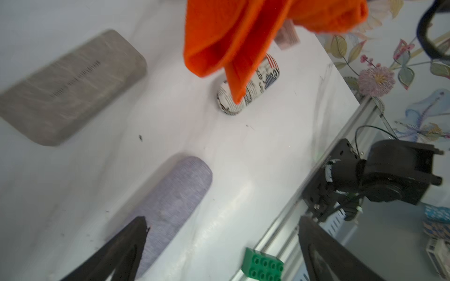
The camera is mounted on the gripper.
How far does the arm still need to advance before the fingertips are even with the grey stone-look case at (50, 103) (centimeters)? about 12.0 cm
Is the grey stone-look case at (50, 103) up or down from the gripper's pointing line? up
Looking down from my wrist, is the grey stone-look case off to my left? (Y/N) Y
